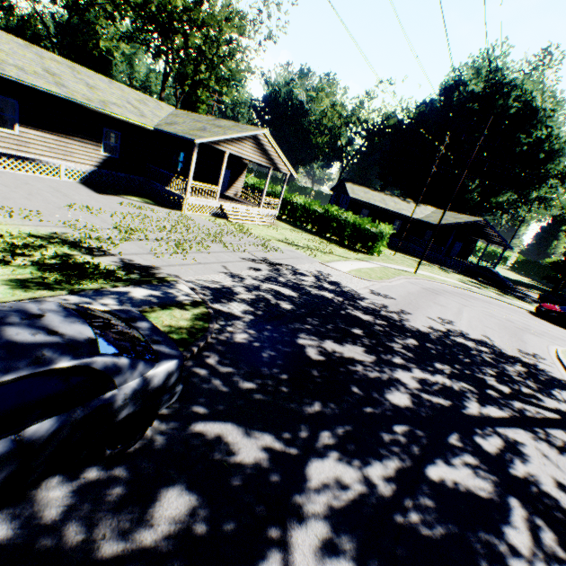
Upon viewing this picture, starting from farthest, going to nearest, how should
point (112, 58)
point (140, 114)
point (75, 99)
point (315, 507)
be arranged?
point (112, 58) > point (140, 114) > point (75, 99) > point (315, 507)

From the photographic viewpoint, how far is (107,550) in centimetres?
291

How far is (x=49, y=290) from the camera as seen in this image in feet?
21.9

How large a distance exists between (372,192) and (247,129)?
2584 cm

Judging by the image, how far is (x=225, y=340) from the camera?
6.88 m

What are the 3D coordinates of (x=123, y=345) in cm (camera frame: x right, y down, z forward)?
(-204, 80, 368)

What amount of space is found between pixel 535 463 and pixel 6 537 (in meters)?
8.90

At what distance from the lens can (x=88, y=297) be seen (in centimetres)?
670

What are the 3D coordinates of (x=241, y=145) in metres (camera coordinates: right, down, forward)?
(-2.93, -9.60, 20.23)

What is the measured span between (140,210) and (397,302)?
14726mm

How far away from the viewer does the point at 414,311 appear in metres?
13.9

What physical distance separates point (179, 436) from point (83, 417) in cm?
160

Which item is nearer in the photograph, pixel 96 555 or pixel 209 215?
pixel 96 555

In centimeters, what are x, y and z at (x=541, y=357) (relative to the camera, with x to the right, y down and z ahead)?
(1204, 346, 1334)

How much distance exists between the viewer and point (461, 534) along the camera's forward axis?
4.17 meters

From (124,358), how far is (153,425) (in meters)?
1.50

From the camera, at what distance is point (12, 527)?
2860 mm

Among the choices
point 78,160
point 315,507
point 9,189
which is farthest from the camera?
point 78,160

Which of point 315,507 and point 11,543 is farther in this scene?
point 315,507

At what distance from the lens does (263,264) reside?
1367 cm

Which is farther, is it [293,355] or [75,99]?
[75,99]

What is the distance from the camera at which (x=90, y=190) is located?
56.0ft

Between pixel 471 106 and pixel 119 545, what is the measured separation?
189 feet
